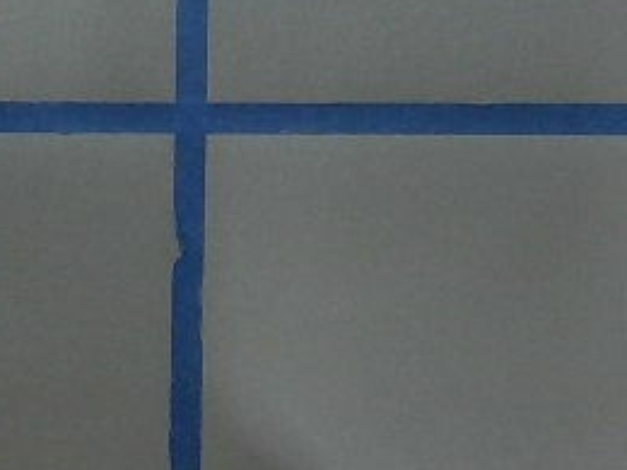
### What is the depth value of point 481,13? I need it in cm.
approximately 35 centimetres

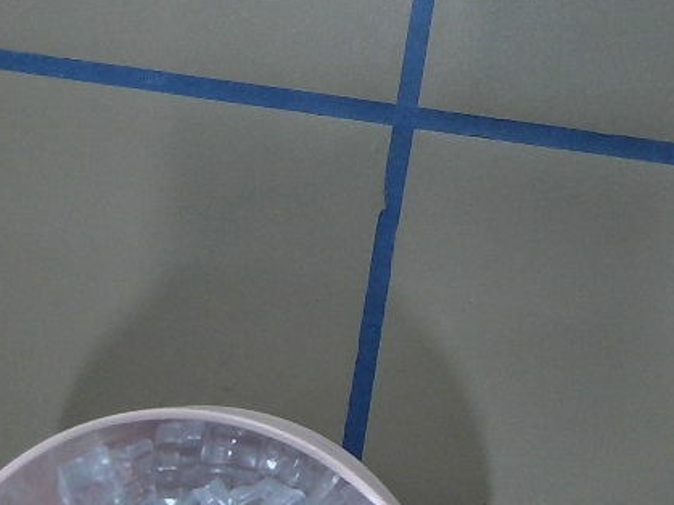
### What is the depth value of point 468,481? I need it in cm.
approximately 34 centimetres

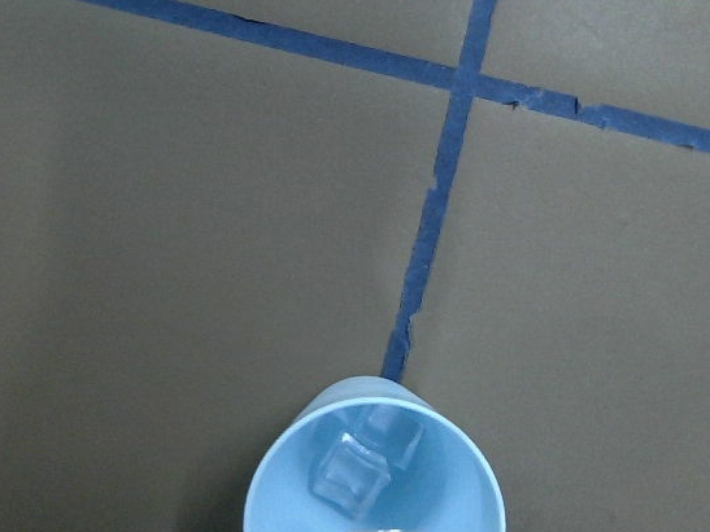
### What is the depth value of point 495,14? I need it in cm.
approximately 26 centimetres

